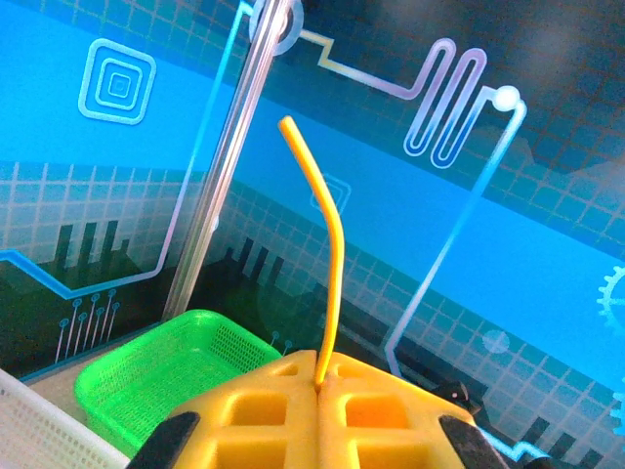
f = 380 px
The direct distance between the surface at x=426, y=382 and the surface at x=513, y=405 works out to 6.0 in.
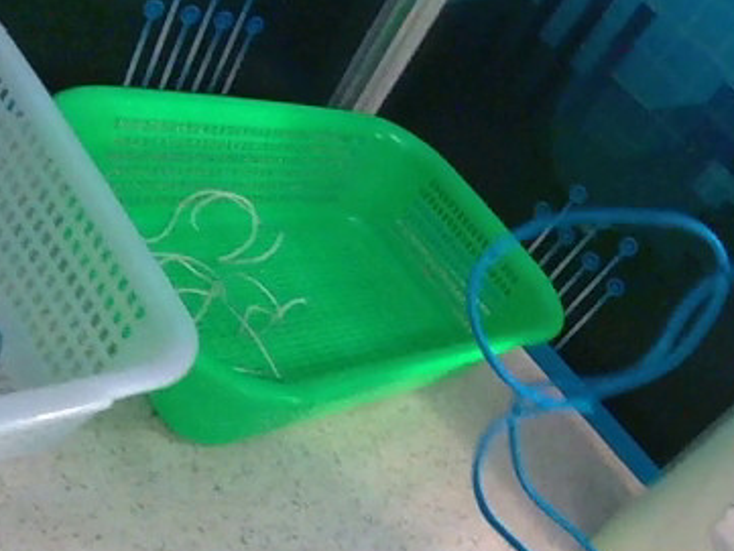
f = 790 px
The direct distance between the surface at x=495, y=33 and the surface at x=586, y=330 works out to 12.5 in.
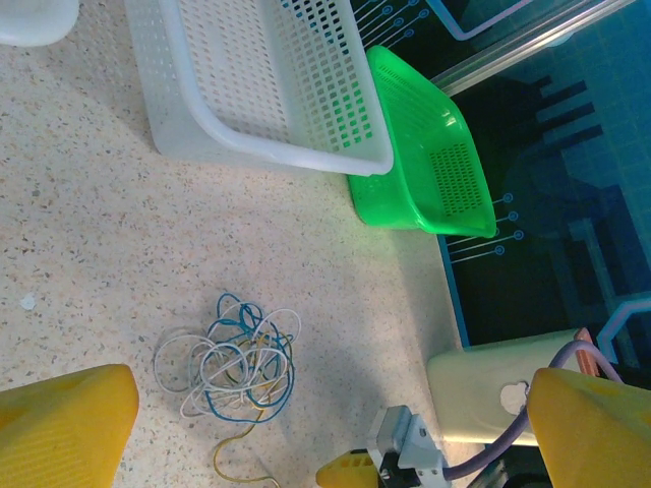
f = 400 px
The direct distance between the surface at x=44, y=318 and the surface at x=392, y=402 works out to 15.4 in.
